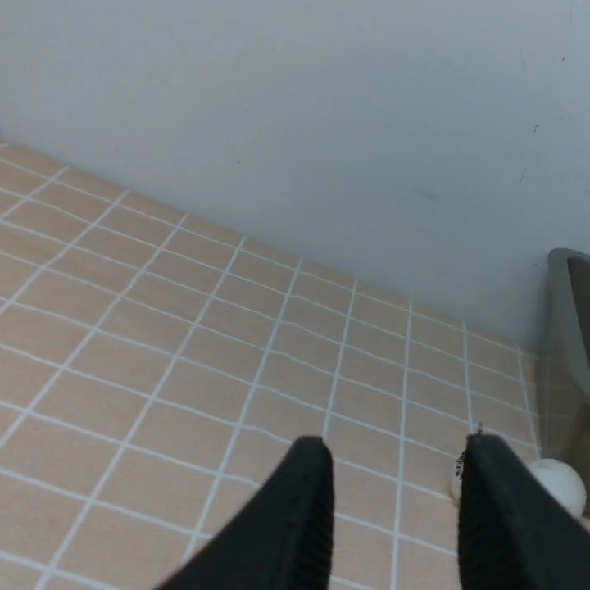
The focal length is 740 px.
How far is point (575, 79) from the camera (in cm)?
52.6
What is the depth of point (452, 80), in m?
0.53
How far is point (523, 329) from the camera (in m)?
0.62
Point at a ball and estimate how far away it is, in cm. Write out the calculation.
Position in the image: (555, 474)
Edges: (540, 459), (584, 504)
Apparent size = sqrt((584 - 540)^2 + (504 - 459)^2) = 63 px
True size: about 3.4 cm
Depth = focal length * true size / apparent size = 740 * 3.4 / 63 = 39.9 cm
